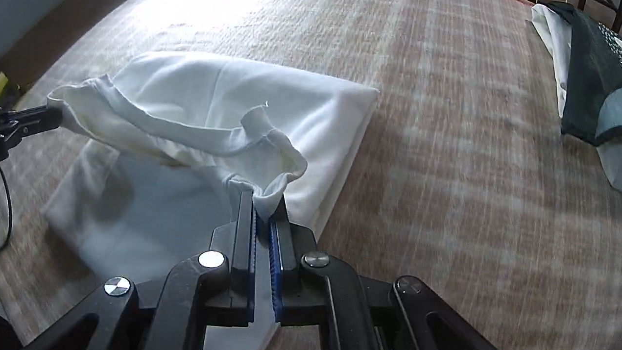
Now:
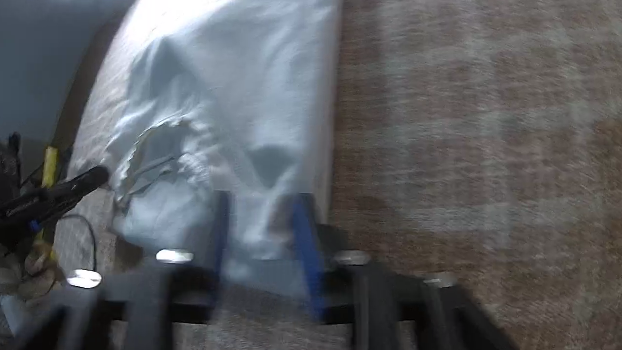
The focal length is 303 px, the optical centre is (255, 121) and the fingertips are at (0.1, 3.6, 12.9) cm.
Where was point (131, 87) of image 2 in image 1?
[119, 79]
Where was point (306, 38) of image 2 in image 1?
[321, 163]
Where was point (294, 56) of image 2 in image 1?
[305, 169]
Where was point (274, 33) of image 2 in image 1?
[294, 139]
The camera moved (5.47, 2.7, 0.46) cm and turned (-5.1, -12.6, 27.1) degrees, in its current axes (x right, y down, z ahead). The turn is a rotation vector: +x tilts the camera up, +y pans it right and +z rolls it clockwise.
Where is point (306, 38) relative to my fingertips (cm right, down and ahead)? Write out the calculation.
Same point in image 1: (321, 163)
Lens distortion: small
With the camera's turn undone = (321, 163) rotated by (5.1, 12.6, -27.1) degrees = (399, 85)
Shift in x = 399 - 306 = 93 px
Pixels from centre = 399 - 255 = 144 px
Depth = (focal length · move right - pixels from centre · move ahead) / shift = (303 · 5.47 - 144 · 0.46) / 93 = (1657.41 - 66.24) / 93 = 1591.17 / 93 = 17.1 cm
Right of the camera ≈ 3.0 cm
Down from the camera ≈ -4.8 cm
Offset = (right, down, depth) - fingertips = (3.0, -4.8, 17.1) - (0.1, 3.6, 12.9) = (2.9, -8.4, 4.2) cm
Between the fingers? no
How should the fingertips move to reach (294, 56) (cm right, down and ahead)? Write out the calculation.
Same point in image 1: (305, 169)
Lens distortion: small
With the camera's turn undone = (305, 169) rotated by (5.1, 12.6, -27.1) degrees = (386, 99)
Shift in x = 386 - 294 = 92 px
Pixels from centre = 386 - 255 = 131 px
Depth = (focal length · move right - pixels from centre · move ahead) / shift = (303 · 5.47 - 131 · 0.46) / 92 = (1657.41 - 60.26) / 92 = 1597.15 / 92 = 17.4 cm
Right of the camera = (x - centre x) · depth / focal length = (294 - 255) · 17.4 / 303 = 2.2 cm
Down from the camera = (y - centre y) · depth / focal length = (56 - 121) · 17.4 / 303 = -3.7 cm
Offset = (right, down, depth) - fingertips = (2.2, -3.7, 17.4) - (0.1, 3.6, 12.9) = (2.1, -7.3, 4.5) cm
Between the fingers? no
